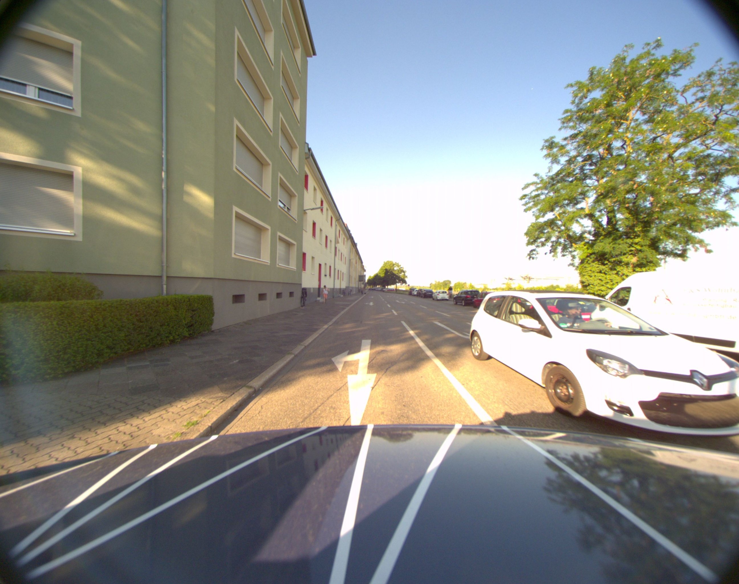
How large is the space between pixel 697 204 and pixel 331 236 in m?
27.7

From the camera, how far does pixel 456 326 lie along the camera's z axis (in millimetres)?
11299

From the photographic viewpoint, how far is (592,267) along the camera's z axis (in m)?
17.6

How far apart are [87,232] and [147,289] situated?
1.69 meters

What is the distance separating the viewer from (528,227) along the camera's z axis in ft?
60.9

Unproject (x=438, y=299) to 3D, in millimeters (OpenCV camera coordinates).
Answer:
(9479, 614, 36440)

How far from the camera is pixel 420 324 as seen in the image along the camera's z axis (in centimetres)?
1153

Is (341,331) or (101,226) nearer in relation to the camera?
(101,226)

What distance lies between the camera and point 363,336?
8.87m

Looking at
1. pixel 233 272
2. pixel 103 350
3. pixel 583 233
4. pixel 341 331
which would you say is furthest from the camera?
pixel 583 233

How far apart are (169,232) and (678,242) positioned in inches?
912

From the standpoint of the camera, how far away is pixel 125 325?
15.6ft

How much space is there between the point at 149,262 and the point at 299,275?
9.84m

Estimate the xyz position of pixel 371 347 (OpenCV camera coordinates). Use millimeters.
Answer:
(11, 1449, 7137)

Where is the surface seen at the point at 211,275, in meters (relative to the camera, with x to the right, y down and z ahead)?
(-4.70, -0.57, 7.66)

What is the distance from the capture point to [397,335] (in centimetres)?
891

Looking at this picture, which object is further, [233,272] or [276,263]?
[276,263]

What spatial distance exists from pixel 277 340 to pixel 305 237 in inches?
482

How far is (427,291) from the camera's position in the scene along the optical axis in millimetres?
44725

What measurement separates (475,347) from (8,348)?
7217 millimetres

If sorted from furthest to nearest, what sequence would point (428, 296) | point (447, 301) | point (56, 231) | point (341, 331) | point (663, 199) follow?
1. point (428, 296)
2. point (447, 301)
3. point (663, 199)
4. point (341, 331)
5. point (56, 231)

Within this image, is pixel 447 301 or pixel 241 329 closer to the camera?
pixel 241 329

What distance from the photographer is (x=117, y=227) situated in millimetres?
6440
